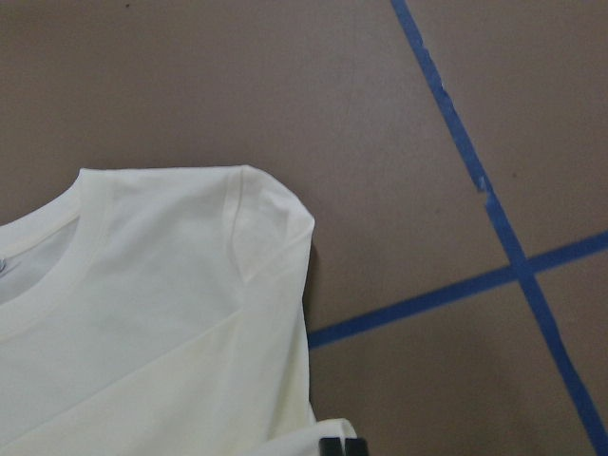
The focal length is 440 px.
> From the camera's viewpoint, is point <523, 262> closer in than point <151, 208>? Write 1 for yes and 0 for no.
1
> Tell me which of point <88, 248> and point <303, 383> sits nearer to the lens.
point <303, 383>
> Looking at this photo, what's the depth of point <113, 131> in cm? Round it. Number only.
36
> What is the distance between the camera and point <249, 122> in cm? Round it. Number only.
34
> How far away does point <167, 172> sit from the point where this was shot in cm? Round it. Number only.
34
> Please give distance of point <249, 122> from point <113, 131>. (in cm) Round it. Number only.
11
